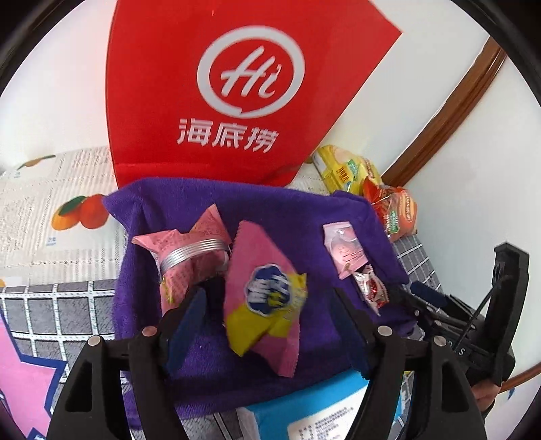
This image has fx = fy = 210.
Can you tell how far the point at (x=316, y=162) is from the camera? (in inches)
14.9

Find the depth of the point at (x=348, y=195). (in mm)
310

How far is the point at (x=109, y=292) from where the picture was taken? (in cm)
14.2

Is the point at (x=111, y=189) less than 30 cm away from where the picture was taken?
yes

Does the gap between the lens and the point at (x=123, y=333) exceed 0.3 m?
no

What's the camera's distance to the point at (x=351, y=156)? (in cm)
35.1

